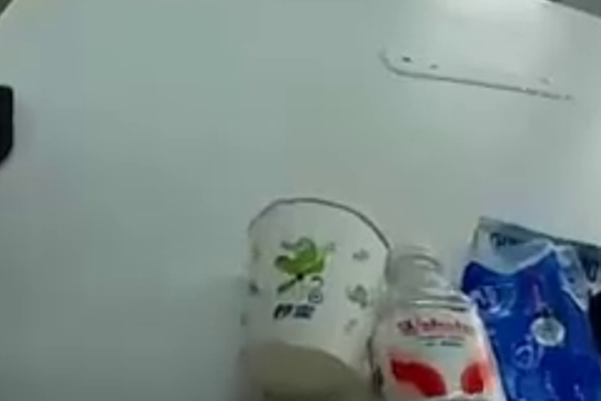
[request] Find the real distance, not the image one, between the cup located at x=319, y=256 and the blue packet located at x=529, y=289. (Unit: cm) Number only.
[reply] 13.8
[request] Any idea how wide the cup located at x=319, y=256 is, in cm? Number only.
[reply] 5.7
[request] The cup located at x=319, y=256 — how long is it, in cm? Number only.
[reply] 9.3
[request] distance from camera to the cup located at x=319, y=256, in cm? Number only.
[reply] 23.2
